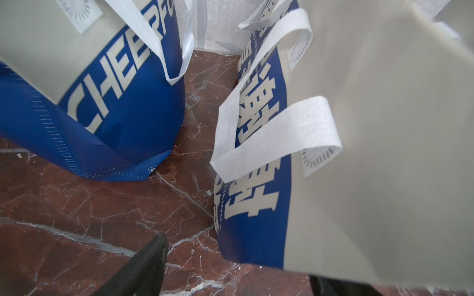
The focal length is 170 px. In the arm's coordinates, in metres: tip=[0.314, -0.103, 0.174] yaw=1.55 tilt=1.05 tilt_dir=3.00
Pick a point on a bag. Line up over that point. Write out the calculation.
Bag: pixel (92, 100)
Going straight down, the gripper lands at: (212, 253)
Gap right in the image ≈ -0.108 m
Gap up in the image ≈ 0.085 m
Image right, in the arm's axes = (cos(yaw), sin(yaw)) = (cos(1.55), sin(1.55)) = (0.021, 1.000)
Image up, in the arm's axes = (-sin(yaw), cos(yaw)) = (-1.000, 0.021)
Move = gap right · image right + gap up · image up = -0.108 · (0.021, 1.000) + 0.085 · (-1.000, 0.021) = (-0.087, -0.106) m
Target = tip + move = (0.314, -0.103) + (-0.087, -0.106) = (0.227, -0.209) m
Length of the move = √((-0.087)² + (-0.106)²) = 0.137 m
Lined up before the move (within 0.02 m)? 0.137 ≥ 0.02, so no
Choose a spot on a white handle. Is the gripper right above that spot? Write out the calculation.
White handle: pixel (127, 10)
Going straight down, the gripper lands at: (212, 253)
Gap right in the image ≈ -0.084 m
Gap up in the image ≈ 0.123 m
Image right, in the arm's axes = (cos(yaw), sin(yaw)) = (cos(1.55), sin(1.55)) = (0.021, 1.000)
Image up, in the arm's axes = (-sin(yaw), cos(yaw)) = (-1.000, 0.021)
Move = gap right · image right + gap up · image up = -0.084 · (0.021, 1.000) + 0.123 · (-1.000, 0.021) = (-0.125, -0.081) m
Target = tip + move = (0.314, -0.103) + (-0.125, -0.081) = (0.189, -0.184) m
Length of the move = √((-0.125)² + (-0.081)²) = 0.149 m
Lined up (within 0.02 m)? 0.149 ≥ 0.02, so no
